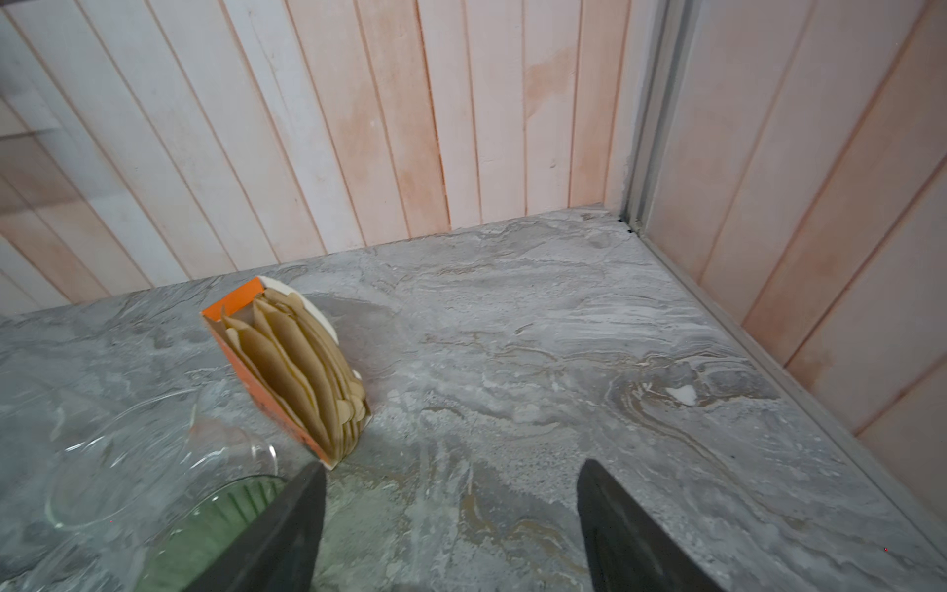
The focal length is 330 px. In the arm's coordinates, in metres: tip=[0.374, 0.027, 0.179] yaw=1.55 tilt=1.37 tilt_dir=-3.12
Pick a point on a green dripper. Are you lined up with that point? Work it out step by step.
Green dripper: pixel (226, 512)
Where the gripper would land if it went straight down: below the image
Offset right in the image ≈ -0.149 m
Offset up in the image ≈ 0.035 m
Image right, in the arm's axes = (cos(yaw), sin(yaw)) = (cos(1.55), sin(1.55)) = (0.021, 1.000)
Image up, in the arm's axes = (-sin(yaw), cos(yaw)) = (-1.000, 0.021)
Move = offset right × image right + offset up × image up = -0.149 × (0.021, 1.000) + 0.035 × (-1.000, 0.021) = (-0.038, -0.148) m
Goal = tip + move = (0.374, 0.027) + (-0.038, -0.148) = (0.336, -0.121) m
Distance to move = √((-0.038)² + (-0.148)²) = 0.153 m
Lined up (within 0.02 m)? 0.153 ≥ 0.02, so no
